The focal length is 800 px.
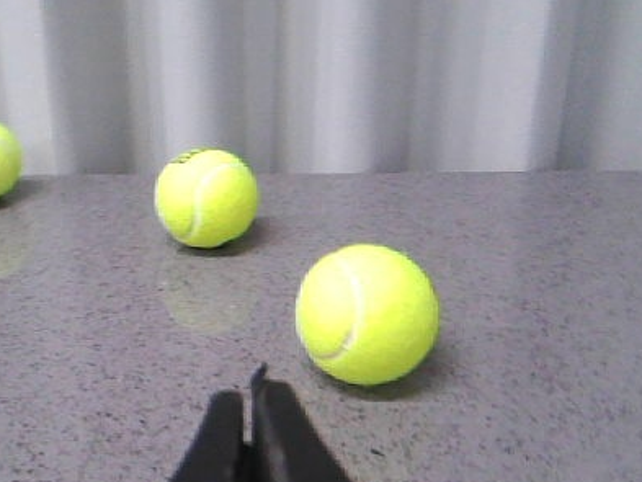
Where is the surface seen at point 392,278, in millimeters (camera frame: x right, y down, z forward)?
(32, 17, 373)

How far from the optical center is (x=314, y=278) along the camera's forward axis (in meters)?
0.385

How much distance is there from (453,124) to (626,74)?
0.462 feet

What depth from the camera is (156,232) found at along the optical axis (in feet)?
1.839

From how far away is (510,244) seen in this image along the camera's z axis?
1.815ft

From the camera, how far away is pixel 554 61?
2.199ft

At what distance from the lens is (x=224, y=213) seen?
0.512 metres

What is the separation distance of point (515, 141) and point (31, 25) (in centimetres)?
40.4

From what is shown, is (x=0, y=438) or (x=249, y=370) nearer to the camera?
(x=0, y=438)

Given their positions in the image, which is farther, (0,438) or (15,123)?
(15,123)

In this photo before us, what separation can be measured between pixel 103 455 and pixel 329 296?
121 mm

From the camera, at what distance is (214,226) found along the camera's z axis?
0.513 metres

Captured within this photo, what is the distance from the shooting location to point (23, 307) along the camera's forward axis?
17.95 inches

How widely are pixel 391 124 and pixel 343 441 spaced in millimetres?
392

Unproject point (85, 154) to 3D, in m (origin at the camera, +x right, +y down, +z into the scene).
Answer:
(-0.202, -0.075, 0.676)

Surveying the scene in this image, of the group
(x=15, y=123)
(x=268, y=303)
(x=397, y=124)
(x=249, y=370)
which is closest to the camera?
(x=249, y=370)

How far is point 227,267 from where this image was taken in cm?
51.3

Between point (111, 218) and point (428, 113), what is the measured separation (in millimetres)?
290

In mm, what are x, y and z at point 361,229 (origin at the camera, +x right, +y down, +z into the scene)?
(29, -8, 573)

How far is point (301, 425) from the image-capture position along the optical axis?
0.330 feet

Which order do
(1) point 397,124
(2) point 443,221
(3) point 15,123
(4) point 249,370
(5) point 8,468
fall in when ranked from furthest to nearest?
(1) point 397,124 → (3) point 15,123 → (2) point 443,221 → (4) point 249,370 → (5) point 8,468

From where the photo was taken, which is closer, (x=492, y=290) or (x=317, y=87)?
(x=492, y=290)

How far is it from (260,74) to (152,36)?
0.094 m
